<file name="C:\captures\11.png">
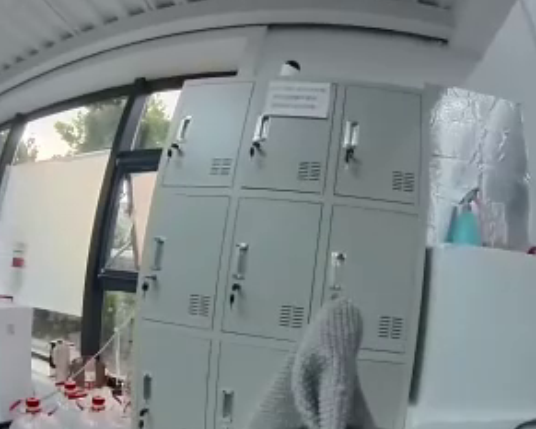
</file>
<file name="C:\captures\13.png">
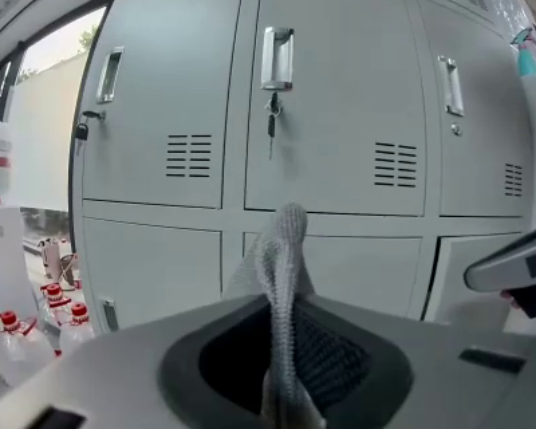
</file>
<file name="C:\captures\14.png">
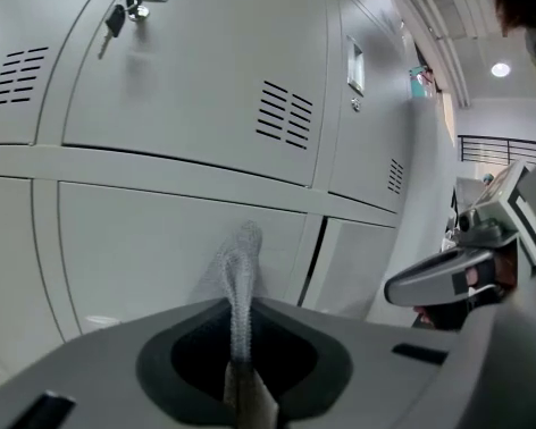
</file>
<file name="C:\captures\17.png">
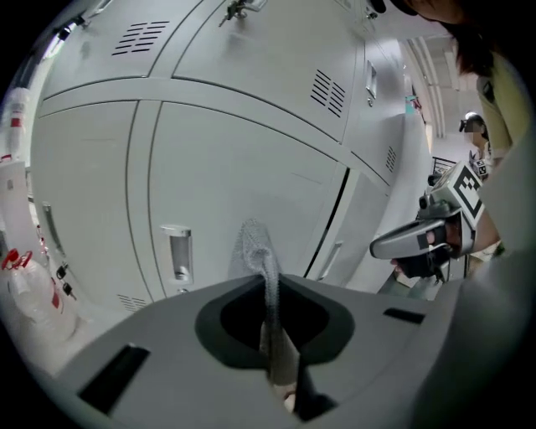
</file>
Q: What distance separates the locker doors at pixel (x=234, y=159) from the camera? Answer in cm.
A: around 13.7 centimeters
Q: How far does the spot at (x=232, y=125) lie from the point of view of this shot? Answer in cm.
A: around 12.1 centimeters
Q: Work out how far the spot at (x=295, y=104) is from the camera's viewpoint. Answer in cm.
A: around 13.4 centimeters
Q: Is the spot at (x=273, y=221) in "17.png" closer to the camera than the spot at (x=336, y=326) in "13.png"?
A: nope
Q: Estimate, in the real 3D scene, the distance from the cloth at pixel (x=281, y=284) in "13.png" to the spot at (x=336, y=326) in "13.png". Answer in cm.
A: around 3.6 centimeters
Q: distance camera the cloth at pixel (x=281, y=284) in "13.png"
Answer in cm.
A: around 10.0 centimeters
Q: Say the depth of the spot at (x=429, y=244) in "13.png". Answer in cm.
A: around 25.5 centimeters
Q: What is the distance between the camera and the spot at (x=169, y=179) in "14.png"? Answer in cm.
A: around 12.8 centimeters
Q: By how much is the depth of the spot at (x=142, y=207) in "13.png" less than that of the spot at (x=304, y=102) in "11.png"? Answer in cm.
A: 70.8 centimeters
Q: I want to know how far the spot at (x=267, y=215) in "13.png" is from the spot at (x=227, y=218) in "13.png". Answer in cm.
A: around 5.4 centimeters
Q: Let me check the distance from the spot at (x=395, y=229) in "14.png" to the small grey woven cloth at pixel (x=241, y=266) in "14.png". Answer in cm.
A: around 42.0 centimeters
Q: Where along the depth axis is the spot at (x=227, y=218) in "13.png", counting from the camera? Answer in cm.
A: around 26.6 centimeters
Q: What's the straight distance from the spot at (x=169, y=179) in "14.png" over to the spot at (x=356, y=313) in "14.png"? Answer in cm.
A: around 44.8 centimeters
